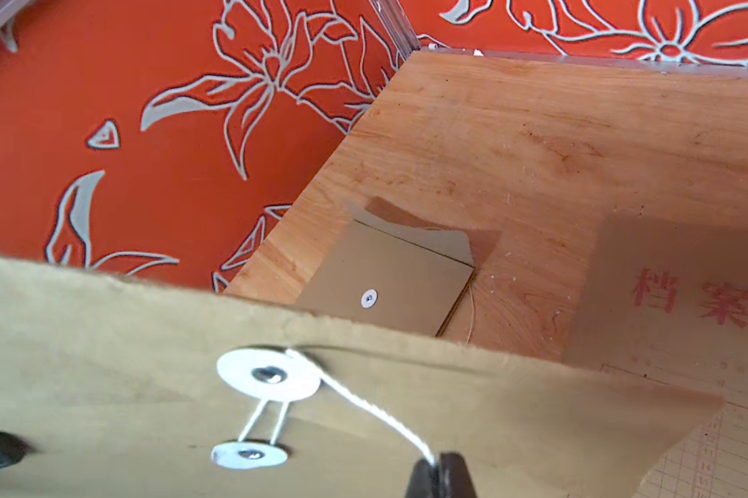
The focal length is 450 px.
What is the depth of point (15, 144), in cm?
55.9
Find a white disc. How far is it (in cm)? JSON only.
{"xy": [261, 373], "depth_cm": 11.0}
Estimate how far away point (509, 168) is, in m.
0.60
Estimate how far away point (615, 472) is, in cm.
14.1
